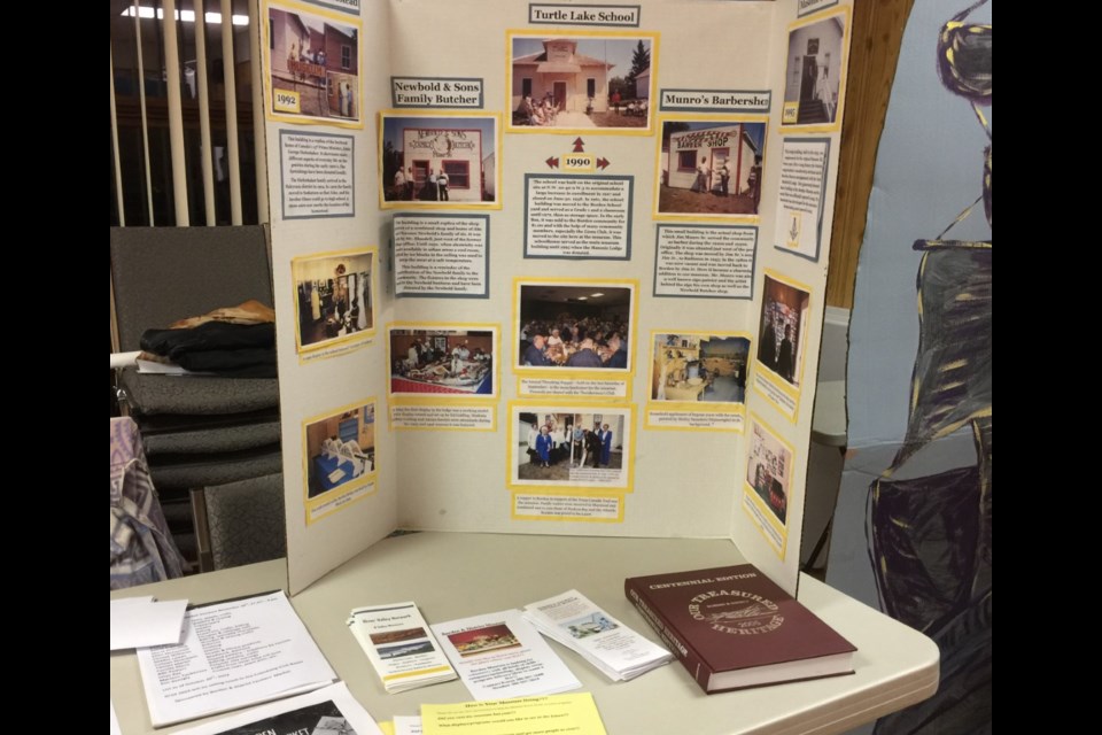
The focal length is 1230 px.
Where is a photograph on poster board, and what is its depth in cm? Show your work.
Pixel: (581, 82)
Endpoints: (509, 84), (653, 80)
Span in the image = √((653 - 509)² + (84 - 80)²) = 144 px
Actual span ≈ 19.6 cm
Depth = focal length × actual span / span in the image = 1230 × 19.6 / 144 = 167.4 cm
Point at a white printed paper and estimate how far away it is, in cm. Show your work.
Pixel: (232, 660)
Endpoints: (142, 686), (310, 637)
Span in the image = √((310 - 142)² + (686 - 637)²) = 175 px
Actual span ≈ 20.7 cm
Depth = focal length × actual span / span in the image = 1230 × 20.7 / 175 = 145.5 cm
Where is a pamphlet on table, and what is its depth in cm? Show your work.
Pixel: (503, 657)
Endpoints: (433, 629), (581, 686)
Span in the image = √((581 - 433)² + (686 - 629)²) = 159 px
Actual span ≈ 19.1 cm
Depth = focal length × actual span / span in the image = 1230 × 19.1 / 159 = 147.8 cm
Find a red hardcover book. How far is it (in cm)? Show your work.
Pixel: (738, 628)
Endpoints: (623, 589), (851, 665)
Span in the image = √((851 - 623)² + (665 - 589)²) = 240 px
Actual span ≈ 29.4 cm
Depth = focal length × actual span / span in the image = 1230 × 29.4 / 240 = 150.7 cm
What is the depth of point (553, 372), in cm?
175.7
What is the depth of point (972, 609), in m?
2.424
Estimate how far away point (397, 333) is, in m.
1.735
